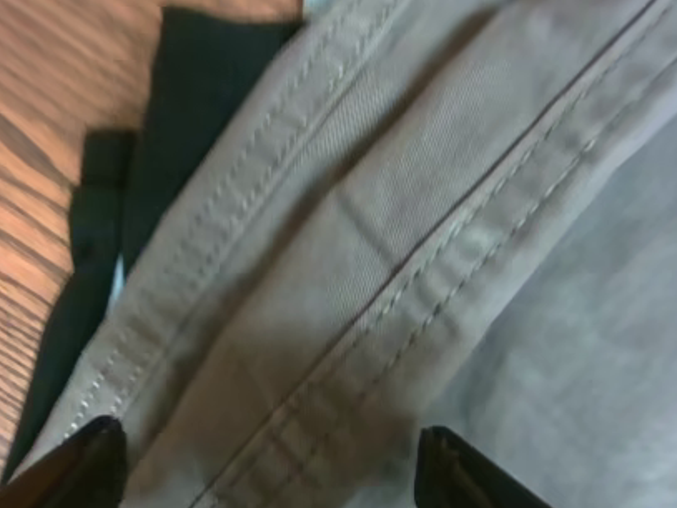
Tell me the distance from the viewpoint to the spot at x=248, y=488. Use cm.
10.4 cm.
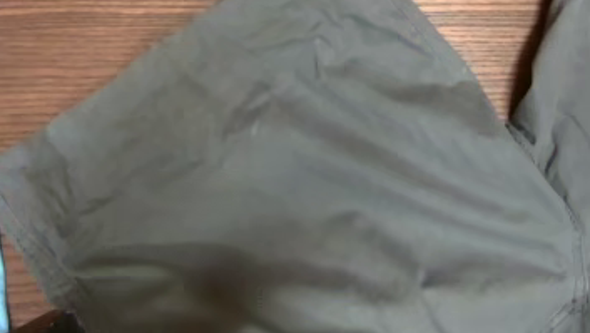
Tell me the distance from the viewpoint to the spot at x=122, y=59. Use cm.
33.8 cm.
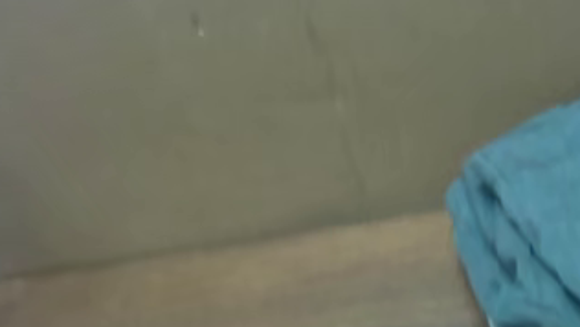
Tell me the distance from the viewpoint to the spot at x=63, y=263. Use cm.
77.4 cm.
